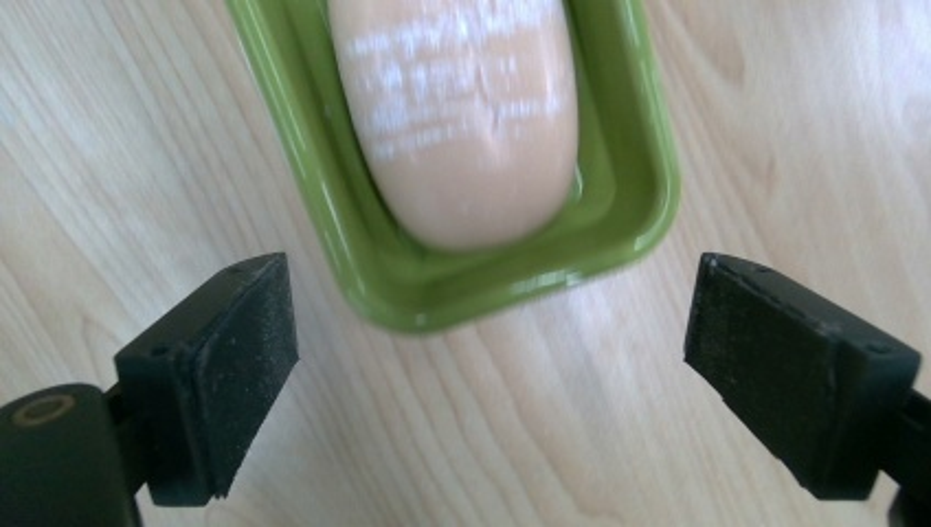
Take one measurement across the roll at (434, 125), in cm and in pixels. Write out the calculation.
Physical size: about 5.3 cm
Endpoints: (354, 125), (576, 125)
Size in the image = 576 - 354 = 222 px
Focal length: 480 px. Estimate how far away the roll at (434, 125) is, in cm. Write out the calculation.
Depth = focal length * physical size / size in the image = 480 * 5.3 / 222 = 11.5 cm
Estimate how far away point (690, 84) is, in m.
0.15
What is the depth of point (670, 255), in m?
0.16
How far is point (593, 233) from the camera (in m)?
0.12
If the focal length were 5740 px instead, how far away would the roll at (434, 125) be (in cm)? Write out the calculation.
Depth = focal length * physical size / size in the image = 5740 * 5.3 / 222 = 137.0 cm
